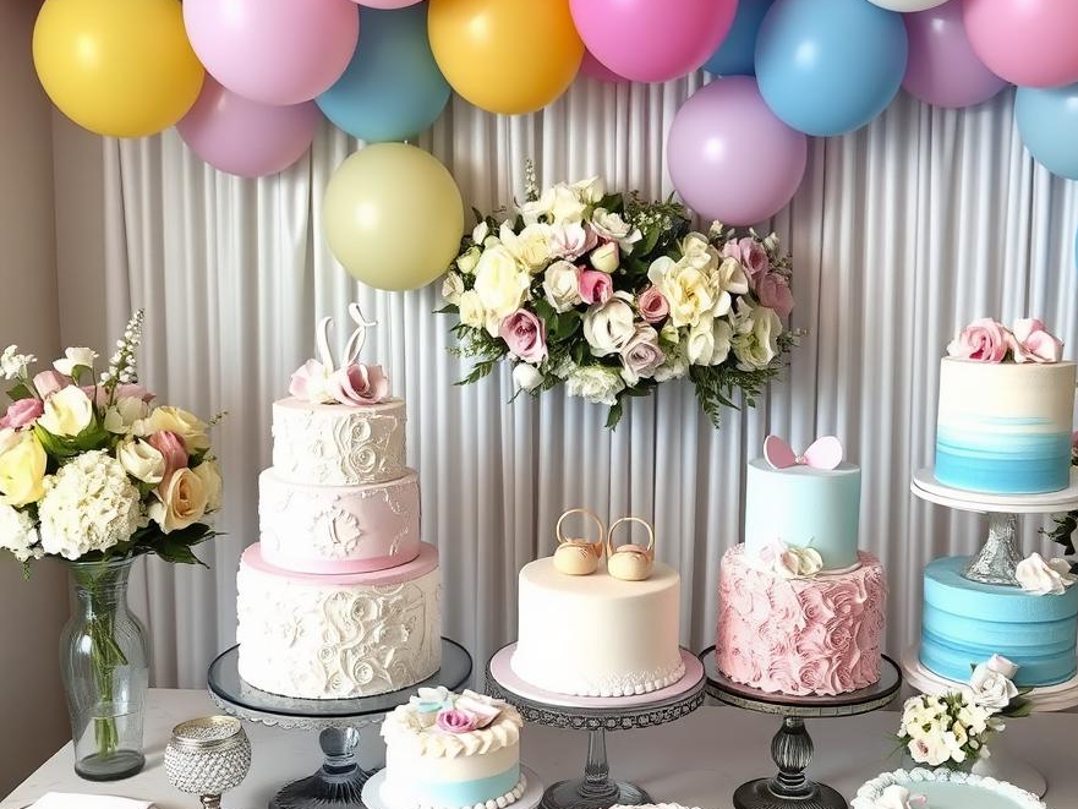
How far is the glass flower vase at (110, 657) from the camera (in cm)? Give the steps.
Opposite edges: (95, 562), (116, 780)
Actual size: about 38.2 cm
Size in pixels = sqrt((116 - 95)^2 + (780 - 562)^2) = 219 px
Focal length: about 1290 px
Depth = focal length * actual size / size in pixels = 1290 * 38.2 / 219 = 225.0 cm
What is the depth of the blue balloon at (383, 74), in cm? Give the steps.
Opposite edges: (383, 10), (383, 143)
Actual size: about 23.8 cm
Size in pixels = 143 - 10 = 133 px
Depth = focal length * actual size / size in pixels = 1290 * 23.8 / 133 = 230.8 cm
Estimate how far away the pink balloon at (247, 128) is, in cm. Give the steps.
Opposite edges: (178, 123), (307, 153)
Actual size: about 24.3 cm
Size in pixels = sqrt((307 - 178)^2 + (153 - 123)^2) = 132 px
Depth = focal length * actual size / size in pixels = 1290 * 24.3 / 132 = 237.5 cm
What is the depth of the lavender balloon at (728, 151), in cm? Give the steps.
Opposite edges: (737, 78), (737, 227)
Actual size: about 26.8 cm
Size in pixels = 227 - 78 = 149 px
Depth = focal length * actual size / size in pixels = 1290 * 26.8 / 149 = 232.0 cm
